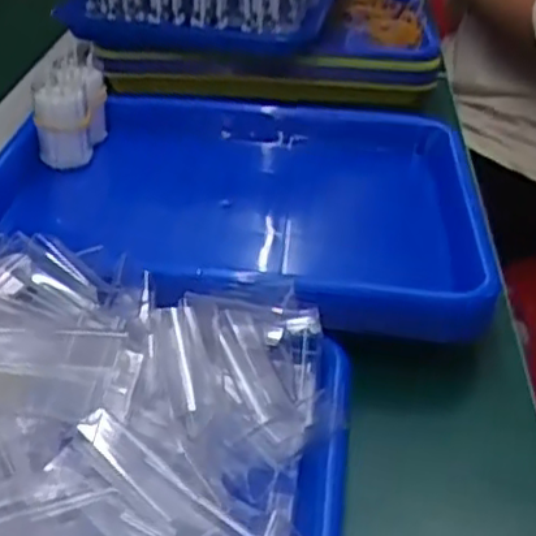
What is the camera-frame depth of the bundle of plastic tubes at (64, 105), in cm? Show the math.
Edge pixels: (73, 45), (80, 167)
Real span across the view ≈ 9.5 cm
Apparent span = √((80 - 73)² + (167 - 45)²) = 122 px
Focal length ≈ 810 px
Depth = focal length × real span / apparent span = 810 × 9.5 / 122 = 63.1 cm
